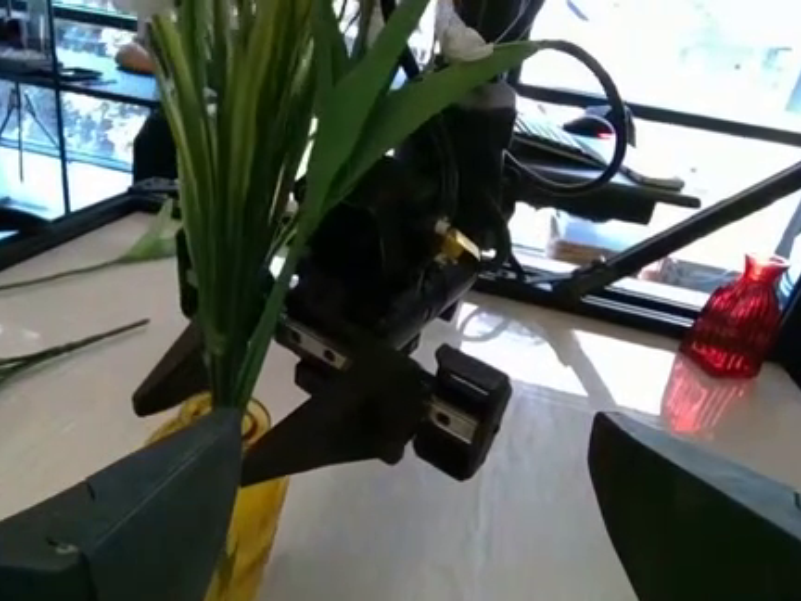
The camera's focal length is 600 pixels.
**Question:** How should the TCP move, along its own three axes, to reach the vase seen at (x=251, y=533)? (Unit: m) Answer in a sentence.
**Answer:** Reaching the vase seen at (x=251, y=533) means the fingers travel 0.052 metres left, 0.108 metres down and 0.115 metres forward.

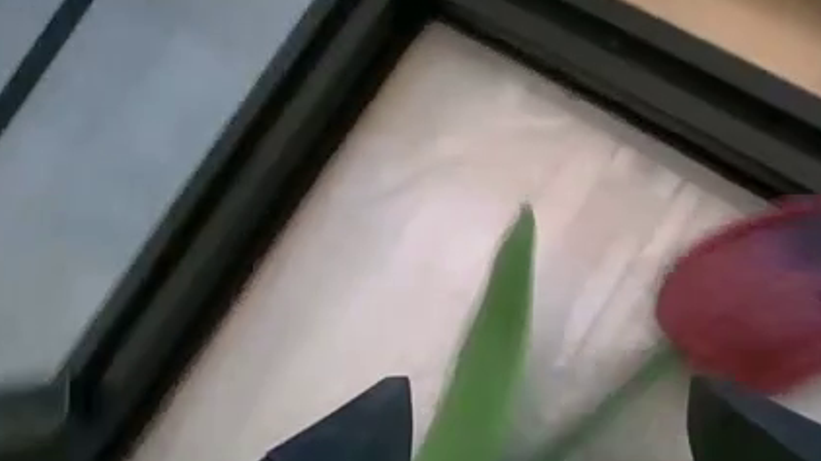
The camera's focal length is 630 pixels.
**Question:** How should the TCP move, along its own three axes, to reach the red tulip? (Unit: m) Answer in a sentence.
**Answer:** Reaching the red tulip means the fingers travel 0.050 metres right, 0.008 metres up and 0.030 metres forward.

